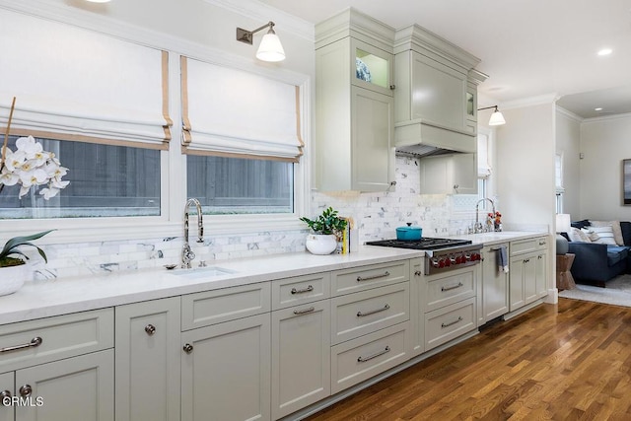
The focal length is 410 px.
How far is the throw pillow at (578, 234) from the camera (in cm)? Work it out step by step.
Edges: (567, 234), (588, 235)
True span: about 32.3 cm
Span in pixels = sqrt((588 - 567)^2 + (235 - 234)^2) = 21 px
Distance = focal length * true span / span in pixels = 410 * 32.3 / 21 = 630.6 cm
